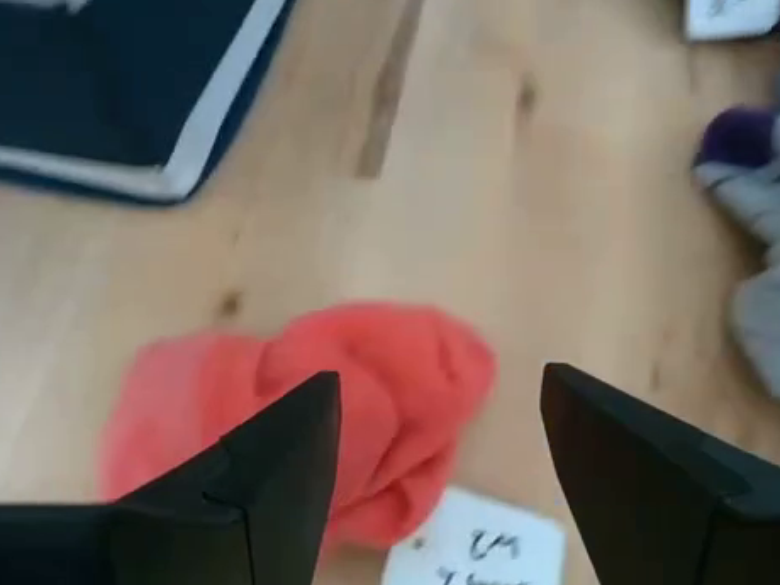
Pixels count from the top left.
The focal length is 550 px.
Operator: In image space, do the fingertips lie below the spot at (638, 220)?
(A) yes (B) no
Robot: A
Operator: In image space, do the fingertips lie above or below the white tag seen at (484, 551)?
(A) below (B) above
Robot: B
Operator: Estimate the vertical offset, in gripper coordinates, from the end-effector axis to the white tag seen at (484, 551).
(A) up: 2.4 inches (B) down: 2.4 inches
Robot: B
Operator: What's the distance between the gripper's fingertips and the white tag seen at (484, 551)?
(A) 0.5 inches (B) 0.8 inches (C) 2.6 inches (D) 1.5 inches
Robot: C
